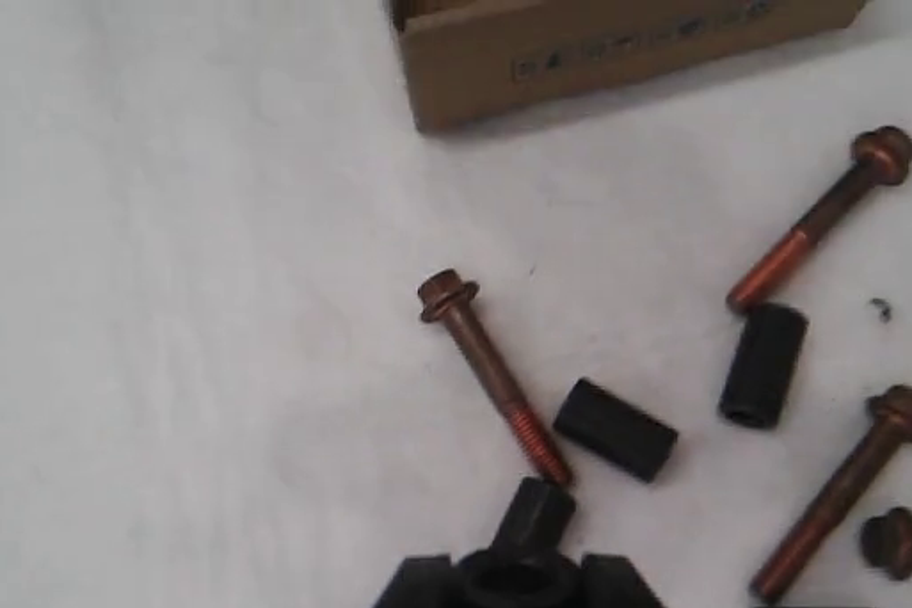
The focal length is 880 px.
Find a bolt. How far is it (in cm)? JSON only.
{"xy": [886, 150], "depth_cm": 24.0}
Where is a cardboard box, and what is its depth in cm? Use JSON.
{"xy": [479, 57], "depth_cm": 23.5}
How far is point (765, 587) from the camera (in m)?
0.225
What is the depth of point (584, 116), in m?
0.259
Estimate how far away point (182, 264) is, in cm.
25.8
